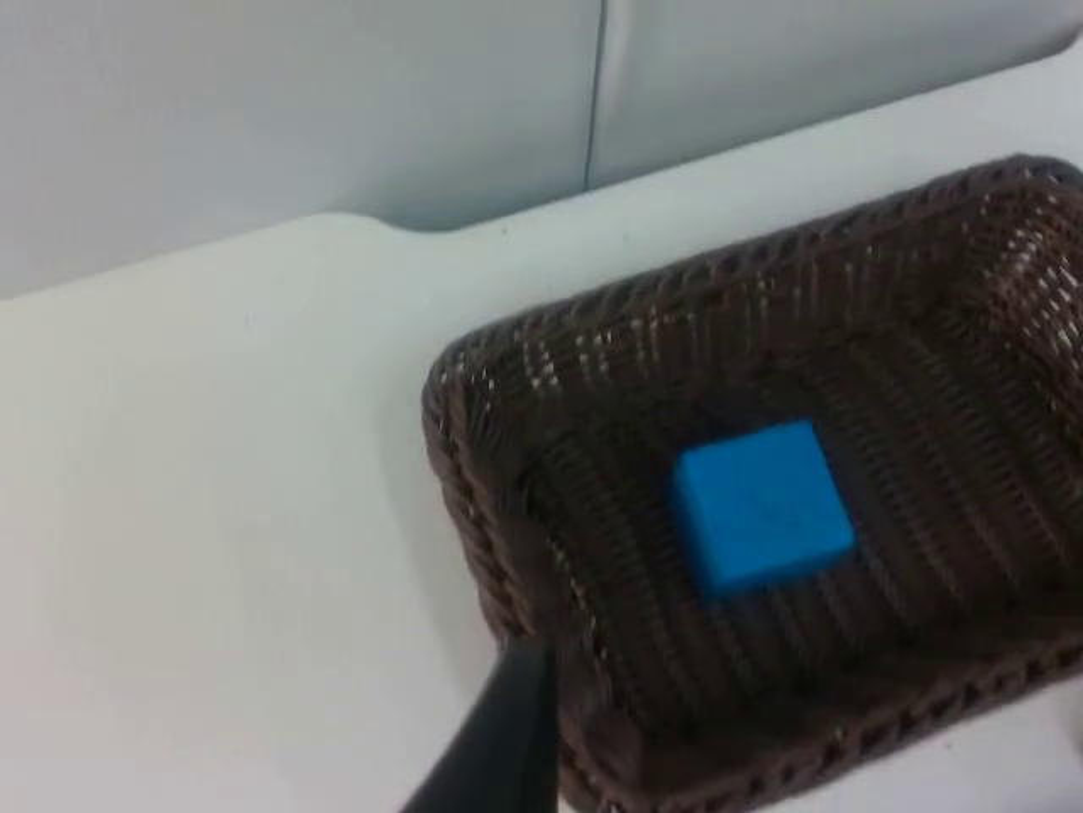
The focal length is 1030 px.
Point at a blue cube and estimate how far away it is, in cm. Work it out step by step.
Location: (762, 502)
Edges: (684, 529), (834, 487)
Apparent size = sqrt((834 - 684)**2 + (529 - 487)**2) = 156 px
Real size ~ 5.4 cm
Depth = focal length * real size / apparent size = 1030 * 5.4 / 156 = 35.7 cm
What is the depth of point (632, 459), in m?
0.428
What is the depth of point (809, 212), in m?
0.490
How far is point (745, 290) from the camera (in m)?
0.406
